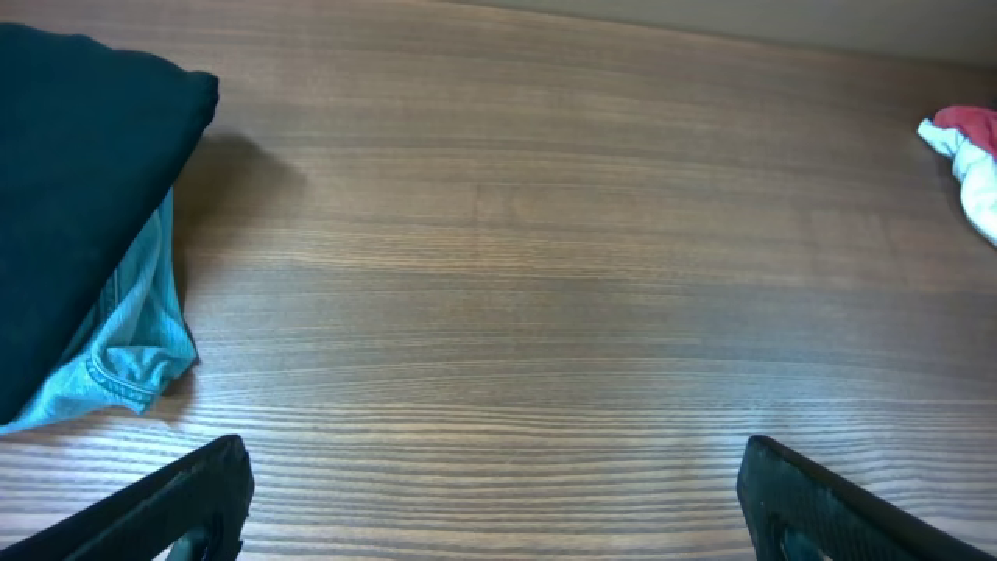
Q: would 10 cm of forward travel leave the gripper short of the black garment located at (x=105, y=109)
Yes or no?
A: yes
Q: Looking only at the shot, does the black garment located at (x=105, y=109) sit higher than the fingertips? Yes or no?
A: Yes.
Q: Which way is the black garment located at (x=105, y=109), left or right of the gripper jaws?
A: Easy: left.
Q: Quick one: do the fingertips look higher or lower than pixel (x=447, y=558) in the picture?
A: In the picture, the fingertips appear higher than pixel (x=447, y=558).
